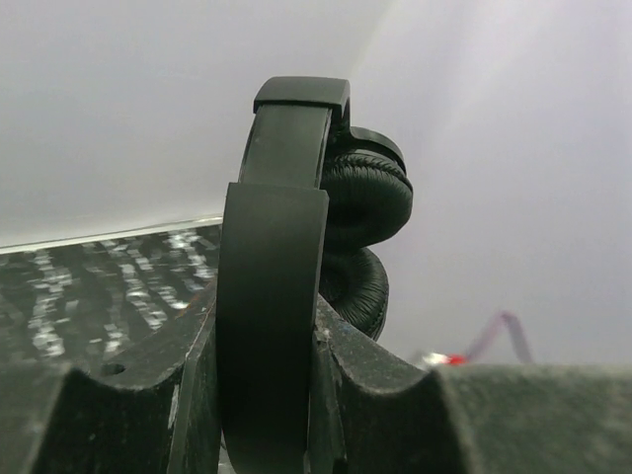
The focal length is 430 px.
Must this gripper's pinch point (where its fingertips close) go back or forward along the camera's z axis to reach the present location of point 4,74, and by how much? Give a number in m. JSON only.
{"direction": "forward", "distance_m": 0.338}

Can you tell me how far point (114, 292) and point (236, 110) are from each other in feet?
1.269

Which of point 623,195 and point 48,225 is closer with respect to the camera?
point 623,195

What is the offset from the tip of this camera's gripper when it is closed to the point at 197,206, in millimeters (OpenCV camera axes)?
(-234, -84, 745)

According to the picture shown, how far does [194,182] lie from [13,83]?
0.370m

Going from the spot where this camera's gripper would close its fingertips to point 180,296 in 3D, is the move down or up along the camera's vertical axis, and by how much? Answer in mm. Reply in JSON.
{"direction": "down", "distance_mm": 88}

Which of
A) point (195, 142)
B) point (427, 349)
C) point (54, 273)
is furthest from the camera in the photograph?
point (427, 349)

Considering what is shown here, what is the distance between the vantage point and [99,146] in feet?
2.102

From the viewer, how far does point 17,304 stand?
0.582 m

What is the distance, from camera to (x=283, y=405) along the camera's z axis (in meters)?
0.109

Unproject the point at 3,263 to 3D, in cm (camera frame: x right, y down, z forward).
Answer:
(-48.9, 4.1, 61.4)

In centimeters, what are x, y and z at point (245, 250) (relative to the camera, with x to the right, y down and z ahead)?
(-1.8, 0.3, 10.9)

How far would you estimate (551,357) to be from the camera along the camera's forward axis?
2.240 feet

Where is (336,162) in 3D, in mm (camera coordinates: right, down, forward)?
(7, -29, 166)

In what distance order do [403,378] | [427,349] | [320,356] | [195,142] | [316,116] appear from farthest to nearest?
[427,349] → [195,142] → [316,116] → [320,356] → [403,378]

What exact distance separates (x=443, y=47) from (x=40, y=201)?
709mm

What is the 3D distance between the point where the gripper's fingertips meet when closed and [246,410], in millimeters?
46

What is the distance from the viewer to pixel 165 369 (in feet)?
0.243

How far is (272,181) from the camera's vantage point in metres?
0.119

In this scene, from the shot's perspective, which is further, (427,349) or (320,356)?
(427,349)

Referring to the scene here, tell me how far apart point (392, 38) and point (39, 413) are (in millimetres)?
868

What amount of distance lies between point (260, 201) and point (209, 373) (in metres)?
0.044

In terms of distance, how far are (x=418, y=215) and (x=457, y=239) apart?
84mm

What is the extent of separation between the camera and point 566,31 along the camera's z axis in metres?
0.615

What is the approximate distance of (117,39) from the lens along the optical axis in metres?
0.548

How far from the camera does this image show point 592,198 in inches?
24.49
